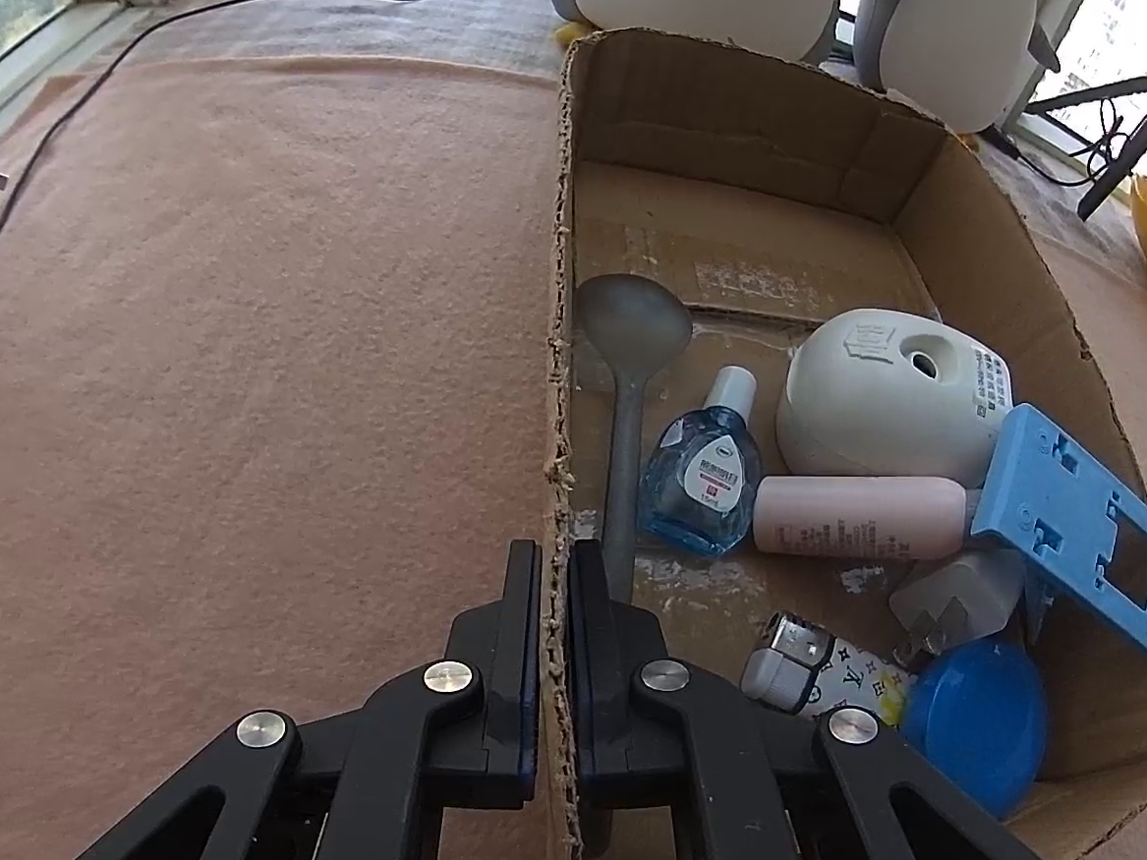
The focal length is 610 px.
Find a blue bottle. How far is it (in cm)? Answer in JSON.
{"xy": [700, 482], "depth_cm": 14.3}
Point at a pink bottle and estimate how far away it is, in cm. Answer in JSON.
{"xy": [847, 517], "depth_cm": 13.2}
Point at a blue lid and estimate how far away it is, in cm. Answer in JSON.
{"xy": [978, 708], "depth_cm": 10.5}
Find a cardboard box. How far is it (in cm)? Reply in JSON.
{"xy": [781, 198], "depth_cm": 24.0}
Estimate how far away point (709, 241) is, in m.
0.21
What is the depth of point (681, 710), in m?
0.07
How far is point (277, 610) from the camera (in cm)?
13.2
